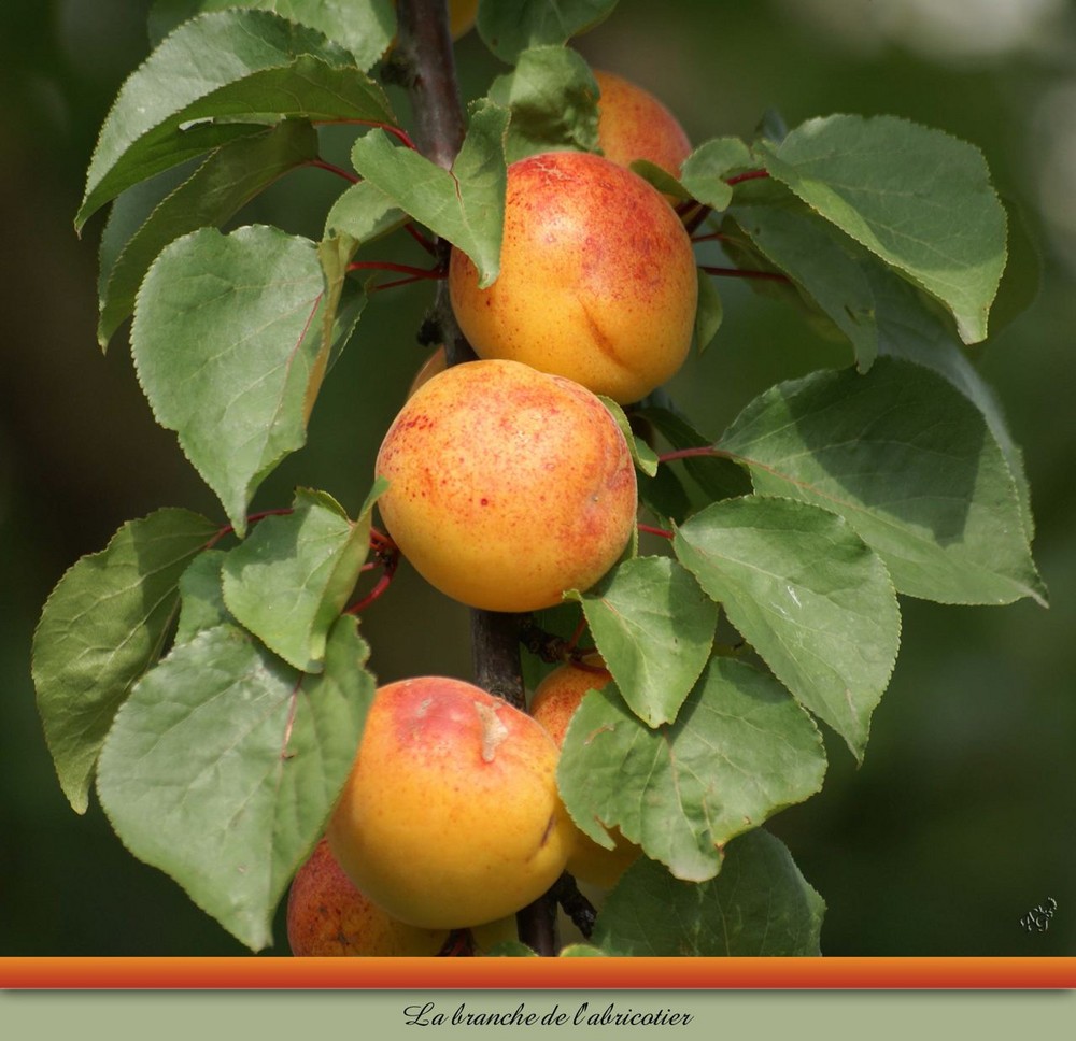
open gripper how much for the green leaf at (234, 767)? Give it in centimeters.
6 cm

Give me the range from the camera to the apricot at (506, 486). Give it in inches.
15 in

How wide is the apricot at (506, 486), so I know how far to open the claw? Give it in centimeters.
5 cm

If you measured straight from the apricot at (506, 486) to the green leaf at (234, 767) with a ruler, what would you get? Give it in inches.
3 in

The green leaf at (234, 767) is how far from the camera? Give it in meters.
0.37 m

